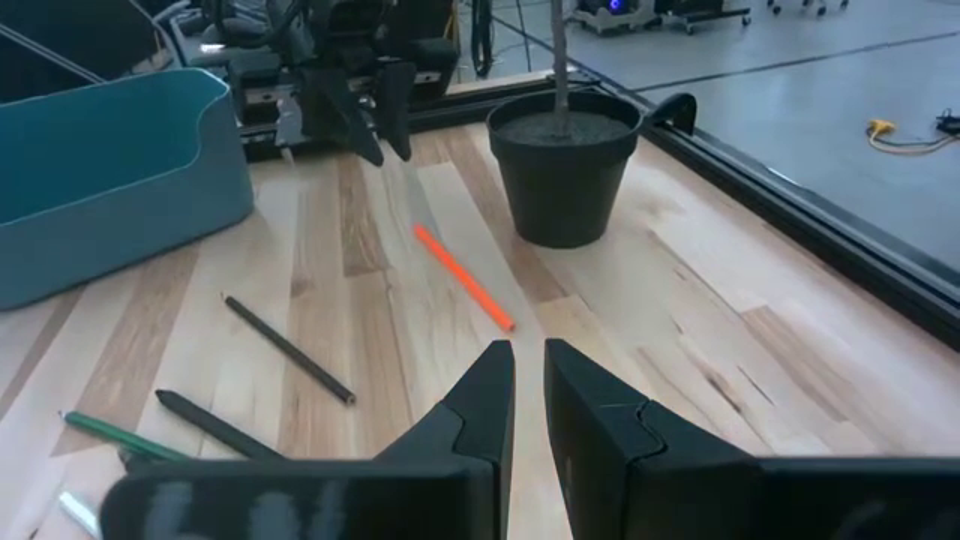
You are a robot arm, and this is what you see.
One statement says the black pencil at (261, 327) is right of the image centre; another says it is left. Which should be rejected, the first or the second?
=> The first.
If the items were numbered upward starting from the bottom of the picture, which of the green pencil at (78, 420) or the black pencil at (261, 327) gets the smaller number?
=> The green pencil.
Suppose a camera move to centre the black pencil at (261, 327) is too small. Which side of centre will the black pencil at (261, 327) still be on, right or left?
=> Left.
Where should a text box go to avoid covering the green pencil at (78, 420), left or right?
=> Right.
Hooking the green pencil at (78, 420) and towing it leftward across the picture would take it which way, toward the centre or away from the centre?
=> Away from the centre.
